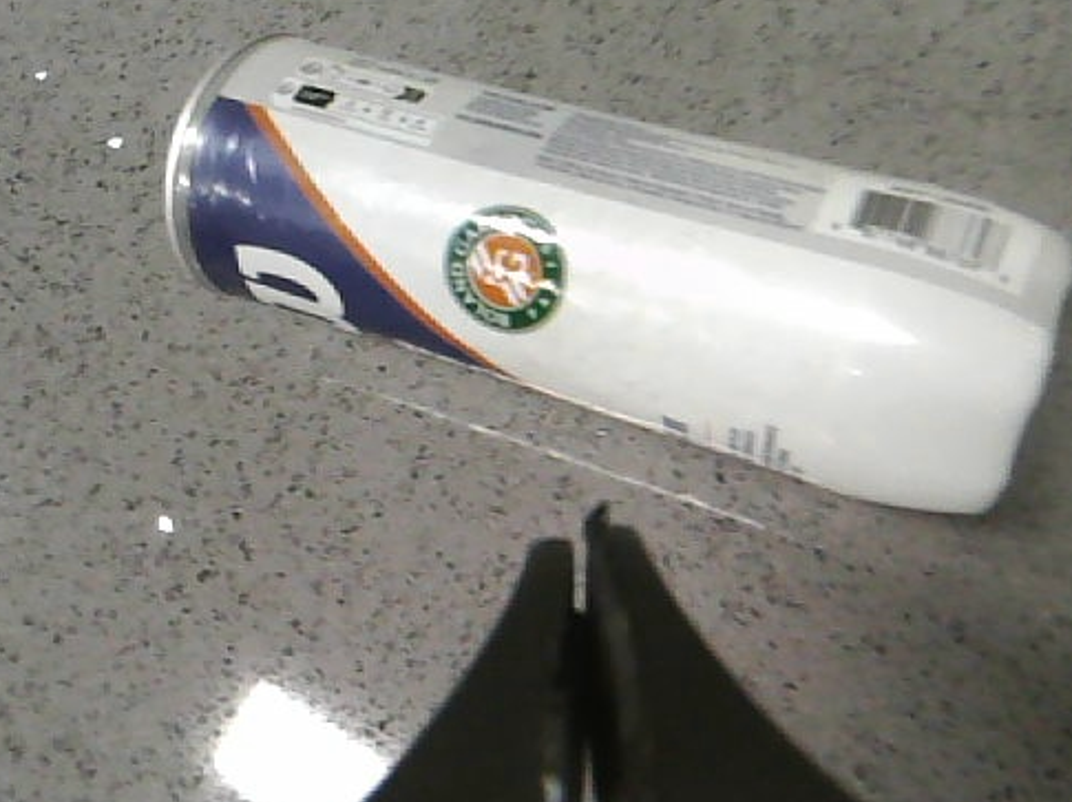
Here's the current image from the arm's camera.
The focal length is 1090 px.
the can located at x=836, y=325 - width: 0.066 meters
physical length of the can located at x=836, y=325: 0.203 meters
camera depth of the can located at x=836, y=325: 0.216 meters
